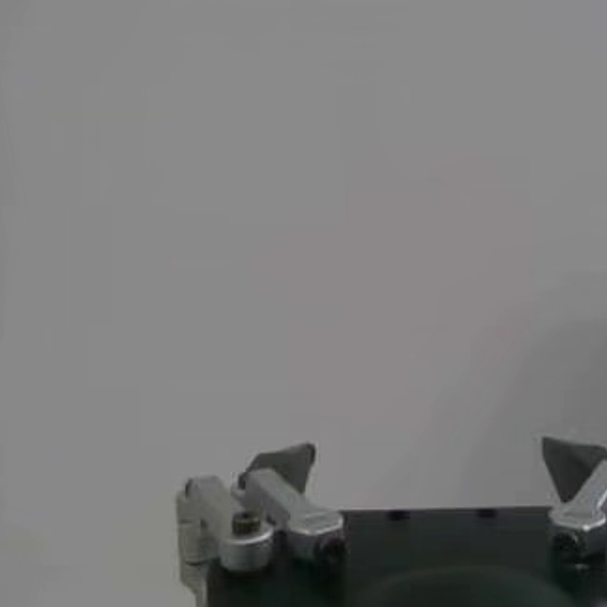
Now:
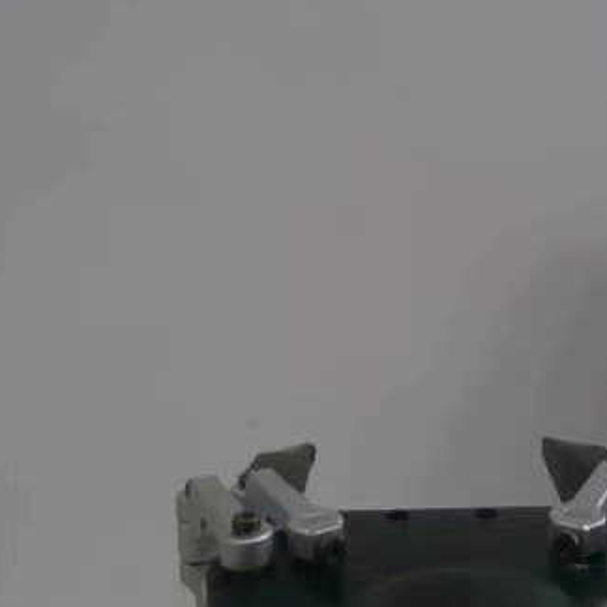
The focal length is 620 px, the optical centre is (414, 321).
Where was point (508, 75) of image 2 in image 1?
[506, 156]
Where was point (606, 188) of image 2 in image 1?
[603, 262]
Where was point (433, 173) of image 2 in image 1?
[434, 249]
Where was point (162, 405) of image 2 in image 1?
[165, 477]
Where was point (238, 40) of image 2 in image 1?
[249, 126]
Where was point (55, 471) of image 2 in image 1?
[57, 543]
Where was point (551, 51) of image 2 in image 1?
[548, 132]
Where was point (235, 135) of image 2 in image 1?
[243, 215]
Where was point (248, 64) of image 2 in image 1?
[257, 148]
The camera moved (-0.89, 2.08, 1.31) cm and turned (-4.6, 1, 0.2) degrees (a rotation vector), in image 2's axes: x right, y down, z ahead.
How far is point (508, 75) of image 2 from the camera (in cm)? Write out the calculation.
Same point in image 1: (506, 156)
Lens distortion: small
Corrected for the turn = (506, 156) rotated by (4.6, -1, -0.2) degrees = (496, 102)
Disparity in y = 102 − 75 = 27 px
Pixels from centre = 102 − 321 = -219 px
Depth = (focal length × move down − pixels from centre × move ahead) / disparity = (620 × 2.08 − (-219) × 1.31) / 27 = (1289.6 − (-286.89)) / 27 = 1576.49 / 27 = 58.4 cm
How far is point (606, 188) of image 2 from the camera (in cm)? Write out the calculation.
Same point in image 1: (603, 262)
Lens distortion: small
Corrected for the turn = (603, 262) rotated by (4.6, -1, -0.2) degrees = (593, 211)
Disparity in y = 211 − 188 = 23 px
Pixels from centre = 211 − 321 = -110 px
Depth = (focal length × move down − pixels from centre × move ahead) / disparity = (620 × 2.08 − (-110) × 1.31) / 23 = (1289.6 − (-144.1)) / 23 = 1433.7 / 23 = 62.3 cm
